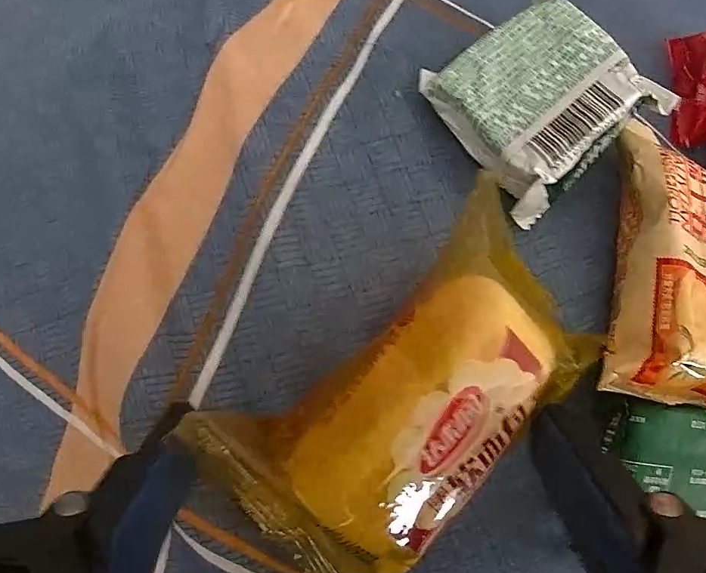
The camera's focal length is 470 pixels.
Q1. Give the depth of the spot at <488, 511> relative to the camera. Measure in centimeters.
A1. Its depth is about 12.8 cm.

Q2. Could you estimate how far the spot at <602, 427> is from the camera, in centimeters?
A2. Looks like 13.0 cm.

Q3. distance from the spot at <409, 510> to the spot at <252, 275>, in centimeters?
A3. Close to 7.9 cm.

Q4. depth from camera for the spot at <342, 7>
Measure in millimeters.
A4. 154 mm or so.

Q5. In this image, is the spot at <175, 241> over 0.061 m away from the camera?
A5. yep

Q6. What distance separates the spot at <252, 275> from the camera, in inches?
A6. The spot at <252, 275> sits about 5.3 in away.

